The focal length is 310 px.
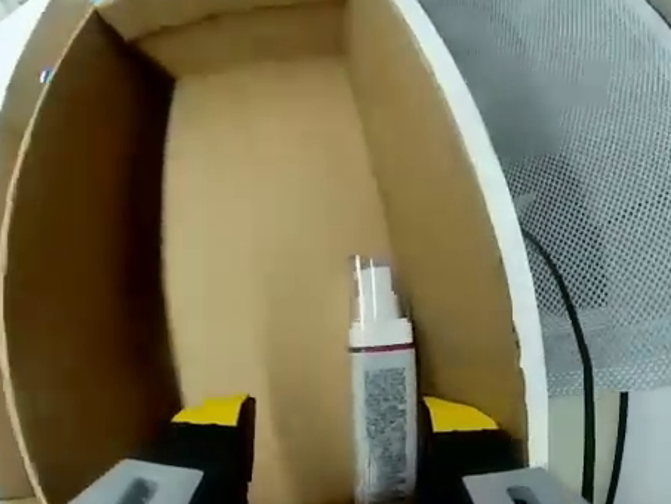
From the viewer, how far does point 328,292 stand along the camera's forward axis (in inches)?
6.03

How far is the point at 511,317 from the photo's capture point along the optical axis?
0.223ft

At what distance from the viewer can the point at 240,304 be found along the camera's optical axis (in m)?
0.149

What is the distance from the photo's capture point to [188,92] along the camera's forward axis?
17.8cm

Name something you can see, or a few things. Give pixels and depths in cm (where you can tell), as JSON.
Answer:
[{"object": "brown cardboard shoe box", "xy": [71, 165]}, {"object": "grey mesh chair", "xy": [619, 151]}, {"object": "small white spray bottle", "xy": [379, 389], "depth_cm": 11.6}]

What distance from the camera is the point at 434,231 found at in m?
0.107

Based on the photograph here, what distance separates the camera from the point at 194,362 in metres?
0.139

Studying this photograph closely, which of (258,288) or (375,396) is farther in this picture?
(258,288)

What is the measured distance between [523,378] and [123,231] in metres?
0.184

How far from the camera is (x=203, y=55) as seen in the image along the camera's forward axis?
0.166 metres

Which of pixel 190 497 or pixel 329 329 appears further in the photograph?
pixel 329 329

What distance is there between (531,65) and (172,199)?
0.915ft

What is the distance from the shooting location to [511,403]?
6.8 centimetres

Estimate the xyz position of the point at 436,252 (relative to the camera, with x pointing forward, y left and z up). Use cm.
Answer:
(10.9, -3.6, 0.0)

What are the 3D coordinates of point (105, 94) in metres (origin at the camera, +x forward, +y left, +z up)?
(0.122, 0.128, 0.088)

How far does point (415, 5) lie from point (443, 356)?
30.0 cm

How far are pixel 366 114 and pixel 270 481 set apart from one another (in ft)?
0.673

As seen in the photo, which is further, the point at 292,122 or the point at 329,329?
the point at 292,122
